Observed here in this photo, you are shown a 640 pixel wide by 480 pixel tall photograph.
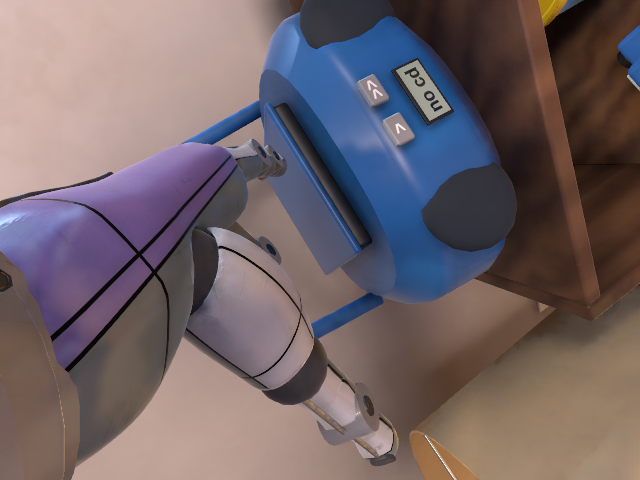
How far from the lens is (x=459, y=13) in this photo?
258 millimetres

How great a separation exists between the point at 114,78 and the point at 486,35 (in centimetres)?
42.0

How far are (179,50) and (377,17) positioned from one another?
1.047ft

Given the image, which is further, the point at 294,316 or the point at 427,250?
the point at 427,250

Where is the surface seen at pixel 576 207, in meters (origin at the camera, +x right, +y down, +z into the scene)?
(0.180, -0.023, 0.265)

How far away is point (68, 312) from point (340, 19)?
261 mm

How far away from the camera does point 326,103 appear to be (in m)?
0.26

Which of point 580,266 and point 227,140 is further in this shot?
point 227,140

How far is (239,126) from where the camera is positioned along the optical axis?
1.227 feet

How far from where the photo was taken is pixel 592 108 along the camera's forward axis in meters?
0.46

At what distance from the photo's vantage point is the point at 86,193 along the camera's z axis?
7.2cm

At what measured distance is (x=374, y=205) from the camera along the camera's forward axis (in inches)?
10.04

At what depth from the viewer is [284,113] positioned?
295 millimetres

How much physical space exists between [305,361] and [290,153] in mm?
213

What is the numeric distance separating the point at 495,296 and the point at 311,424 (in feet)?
1.41

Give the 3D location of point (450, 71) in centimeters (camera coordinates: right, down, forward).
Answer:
(9.9, -12.8, 28.7)

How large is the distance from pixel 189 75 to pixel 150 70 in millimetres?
46

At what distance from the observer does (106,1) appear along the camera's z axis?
442mm

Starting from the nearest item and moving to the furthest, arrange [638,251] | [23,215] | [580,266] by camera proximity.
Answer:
[23,215], [580,266], [638,251]

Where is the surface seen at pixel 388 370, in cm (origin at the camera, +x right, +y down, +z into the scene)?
(12.4, 23.7, 68.4)

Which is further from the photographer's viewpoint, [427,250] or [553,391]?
[553,391]

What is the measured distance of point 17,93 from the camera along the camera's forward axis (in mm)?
427

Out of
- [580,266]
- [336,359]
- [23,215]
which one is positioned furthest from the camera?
[336,359]
